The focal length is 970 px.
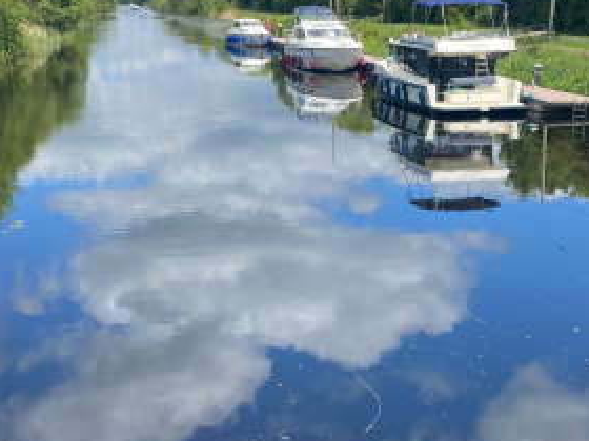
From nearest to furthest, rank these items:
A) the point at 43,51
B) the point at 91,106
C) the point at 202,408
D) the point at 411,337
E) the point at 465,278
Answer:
the point at 202,408
the point at 411,337
the point at 465,278
the point at 91,106
the point at 43,51

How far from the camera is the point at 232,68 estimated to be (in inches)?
2465

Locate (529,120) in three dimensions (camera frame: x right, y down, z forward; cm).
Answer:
(868, -369, 3590)

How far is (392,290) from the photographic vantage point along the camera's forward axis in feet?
51.3

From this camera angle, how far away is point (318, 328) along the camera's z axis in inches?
547

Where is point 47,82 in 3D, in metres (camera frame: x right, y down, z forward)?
(-12.48, -6.95, 49.96)

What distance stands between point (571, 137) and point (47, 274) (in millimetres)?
20892

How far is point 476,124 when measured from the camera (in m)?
35.1

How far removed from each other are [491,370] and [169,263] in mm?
6843

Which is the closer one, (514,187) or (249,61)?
(514,187)

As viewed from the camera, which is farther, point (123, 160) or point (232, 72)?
point (232, 72)

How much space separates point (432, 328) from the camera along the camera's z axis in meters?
13.9

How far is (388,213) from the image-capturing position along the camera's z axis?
21294 mm

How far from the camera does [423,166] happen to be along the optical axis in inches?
1067

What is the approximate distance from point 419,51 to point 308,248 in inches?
808

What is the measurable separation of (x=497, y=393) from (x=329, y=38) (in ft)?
145

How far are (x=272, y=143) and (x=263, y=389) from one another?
1953 cm

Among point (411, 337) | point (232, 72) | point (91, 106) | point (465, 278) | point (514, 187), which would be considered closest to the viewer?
point (411, 337)

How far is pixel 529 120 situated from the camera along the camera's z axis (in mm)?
35902

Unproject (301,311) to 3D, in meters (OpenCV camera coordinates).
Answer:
(0.11, 1.37, 14.54)

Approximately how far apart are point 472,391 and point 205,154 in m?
18.1

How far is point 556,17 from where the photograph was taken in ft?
242

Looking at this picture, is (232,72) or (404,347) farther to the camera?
(232,72)
